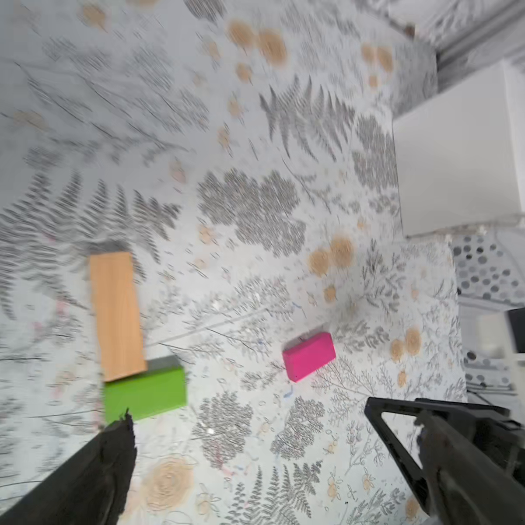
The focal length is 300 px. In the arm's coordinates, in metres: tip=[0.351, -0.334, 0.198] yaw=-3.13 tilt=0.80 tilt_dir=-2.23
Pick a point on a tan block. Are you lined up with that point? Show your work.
Tan block: at (117, 315)
Where the gripper would land if lowered straight down: (153, 352)
Gap right in the picture ≈ -0.031 m
Gap up in the picture ≈ 0.030 m
Picture right, in the arm's axes = (cos(yaw), sin(yaw)) = (cos(-3.13), sin(-3.13)) = (-1.000, -0.012)
Picture up, in the arm's axes = (-sin(yaw), cos(yaw)) = (0.012, -1.000)
Move = gap right × picture right + gap up × picture up = -0.031 × (-1.000, -0.012) + 0.030 × (0.012, -1.000) = (0.031, -0.030) m
Goal = tip + move = (0.351, -0.334) + (0.031, -0.030) = (0.382, -0.364) m
Distance to move = √(0.031² + (-0.030)²) = 0.043 m
Lined up (within 0.02 m)? 0.043 ≥ 0.02, so no
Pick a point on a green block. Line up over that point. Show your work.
Green block: at (144, 393)
Where the gripper would land if lowered straight down: (153, 352)
Gap right in the picture ≈ -0.008 m
Gap up in the picture ≈ -0.026 m
Picture right, in the arm's axes = (cos(yaw), sin(yaw)) = (cos(-3.13), sin(-3.13)) = (-1.000, -0.012)
Picture up, in the arm's axes = (-sin(yaw), cos(yaw)) = (0.012, -1.000)
Move = gap right × picture right + gap up × picture up = -0.008 × (-1.000, -0.012) + (-0.026) × (0.012, -1.000) = (0.008, 0.026) m
Goal = tip + move = (0.351, -0.334) + (0.008, 0.026) = (0.359, -0.308) m
Distance to move = √(0.008² + 0.026²) = 0.027 m
Lined up before moving (within 0.02 m)? 0.027 ≥ 0.02, so no
